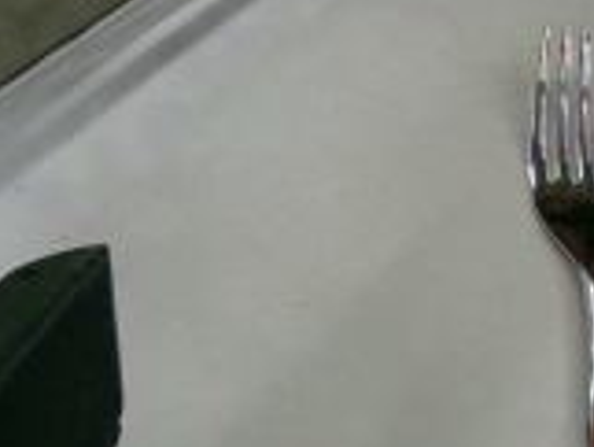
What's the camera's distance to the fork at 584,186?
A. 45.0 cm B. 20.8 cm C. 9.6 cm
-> B
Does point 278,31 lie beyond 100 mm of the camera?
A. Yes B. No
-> A
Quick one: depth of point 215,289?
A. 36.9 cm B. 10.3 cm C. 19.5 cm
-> C
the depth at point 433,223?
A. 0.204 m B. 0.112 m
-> A
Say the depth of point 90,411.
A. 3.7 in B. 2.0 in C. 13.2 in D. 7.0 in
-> A
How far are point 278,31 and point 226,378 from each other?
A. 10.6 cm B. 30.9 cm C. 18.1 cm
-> A
